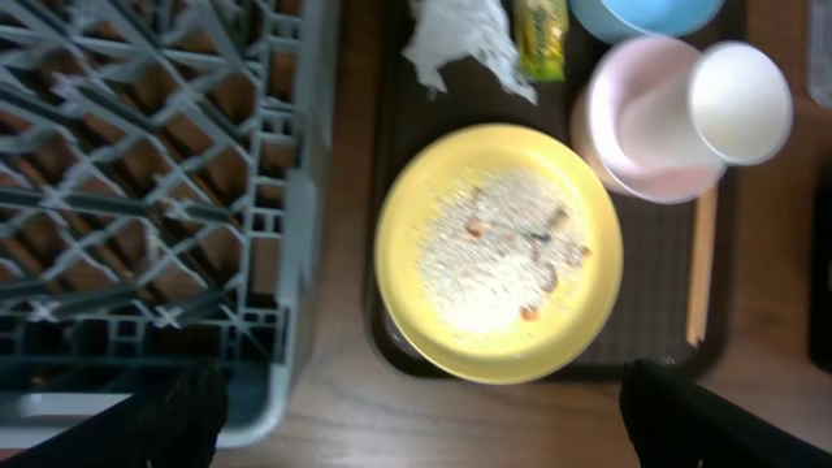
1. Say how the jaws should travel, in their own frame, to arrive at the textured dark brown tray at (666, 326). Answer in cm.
20.5 cm right, 14.9 cm down, 20.8 cm forward
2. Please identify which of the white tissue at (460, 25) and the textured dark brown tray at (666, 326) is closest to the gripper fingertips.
The white tissue
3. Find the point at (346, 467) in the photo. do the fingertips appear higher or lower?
Higher
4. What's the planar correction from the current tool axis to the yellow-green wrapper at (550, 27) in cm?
10.0 cm right, 7.3 cm up
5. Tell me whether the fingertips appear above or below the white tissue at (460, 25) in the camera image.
Below
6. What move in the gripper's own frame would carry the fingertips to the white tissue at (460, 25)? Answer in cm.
2.9 cm right, 7.5 cm up, 26.1 cm forward
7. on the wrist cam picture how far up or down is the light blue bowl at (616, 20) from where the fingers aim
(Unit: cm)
7.8 cm up
